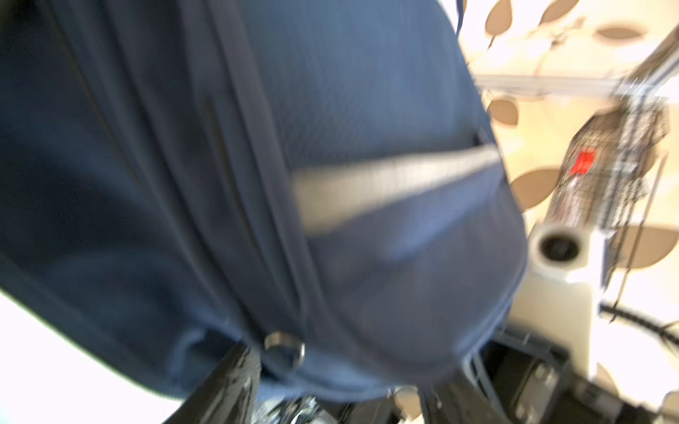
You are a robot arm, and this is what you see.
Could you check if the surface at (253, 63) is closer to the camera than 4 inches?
yes

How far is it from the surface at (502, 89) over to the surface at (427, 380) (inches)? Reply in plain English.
As the crow flies, the surface at (502, 89) to the surface at (427, 380) is 32.2 inches.

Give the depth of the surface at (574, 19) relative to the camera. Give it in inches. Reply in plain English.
The surface at (574, 19) is at a depth of 18.4 inches.

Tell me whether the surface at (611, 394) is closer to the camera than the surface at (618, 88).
yes

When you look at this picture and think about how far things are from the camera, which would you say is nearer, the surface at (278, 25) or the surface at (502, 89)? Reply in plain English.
Of the surface at (278, 25) and the surface at (502, 89), the lower depth value goes to the surface at (278, 25).

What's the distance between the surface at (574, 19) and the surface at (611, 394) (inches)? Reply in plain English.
The real-world distance between the surface at (574, 19) and the surface at (611, 394) is approximately 25.4 inches.

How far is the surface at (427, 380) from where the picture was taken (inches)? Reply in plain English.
Along the camera's viewing axis, the surface at (427, 380) is 2.9 inches out.

